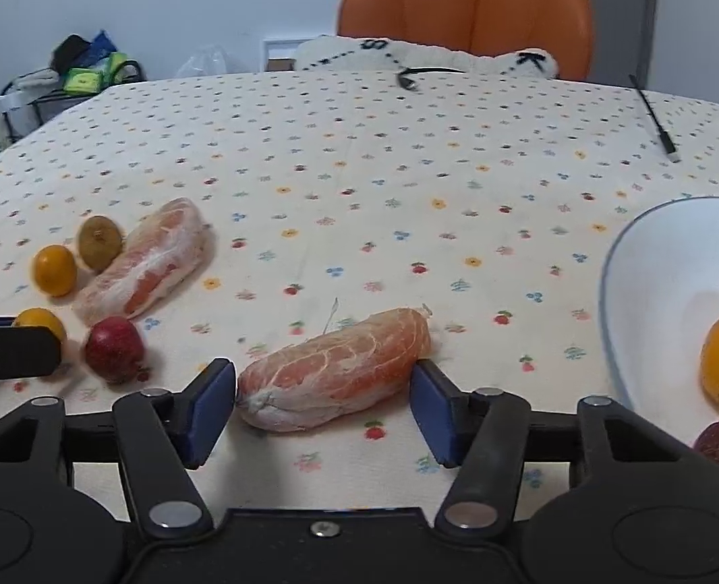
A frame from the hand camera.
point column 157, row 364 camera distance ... 0.184 meters
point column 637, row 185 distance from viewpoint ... 0.284 meters
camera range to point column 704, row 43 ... 1.058 meters
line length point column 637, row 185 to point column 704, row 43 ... 1.286 meters
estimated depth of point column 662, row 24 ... 1.290 meters
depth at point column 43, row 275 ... 0.205 meters
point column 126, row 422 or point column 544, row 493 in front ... Point column 126, row 422
